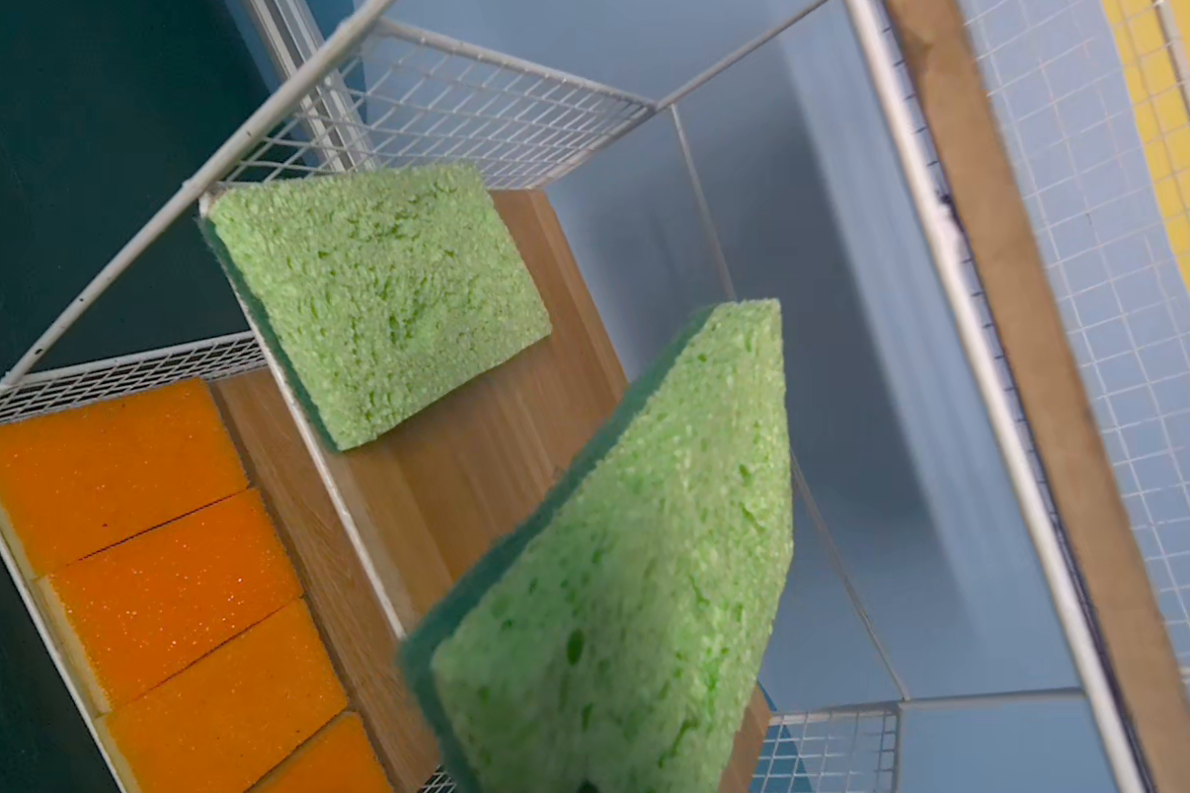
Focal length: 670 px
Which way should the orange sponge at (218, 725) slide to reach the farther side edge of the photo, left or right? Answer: Right
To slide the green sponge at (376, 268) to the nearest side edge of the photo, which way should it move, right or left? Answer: Left
